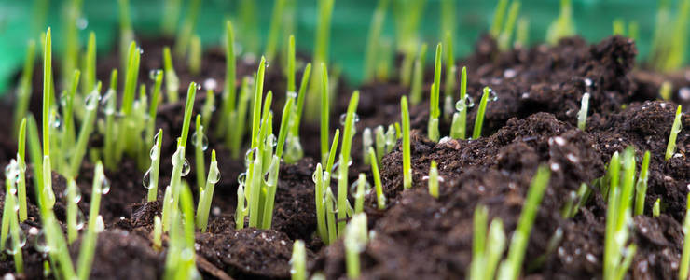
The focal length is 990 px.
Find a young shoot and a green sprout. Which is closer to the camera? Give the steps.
Young shoot: pixel (434, 98), depth ≈ 23.4 cm
Green sprout: pixel (346, 160), depth ≈ 20.8 cm
Compare the depths: 20.8 < 23.4
Closer to the camera: green sprout
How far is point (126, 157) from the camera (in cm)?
27.8
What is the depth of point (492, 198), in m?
0.188
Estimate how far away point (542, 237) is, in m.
0.188
